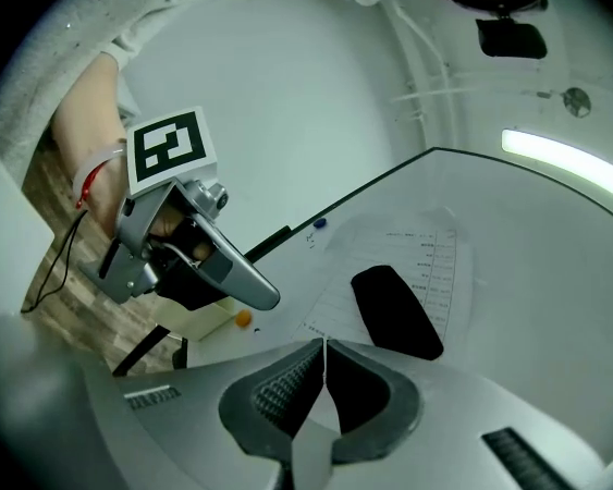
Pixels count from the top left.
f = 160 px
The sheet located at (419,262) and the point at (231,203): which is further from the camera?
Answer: the point at (231,203)
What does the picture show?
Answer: A wide-angle gripper view shows a white table with a dark object on a printed paper, while a person's hand holds another gripper with a black-and-white marker on the left.
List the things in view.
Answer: Grippers, square marker, hand, white table, printed paper, black object, small orange object, wood-look floor
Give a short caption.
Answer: Handheld gripper over a white table
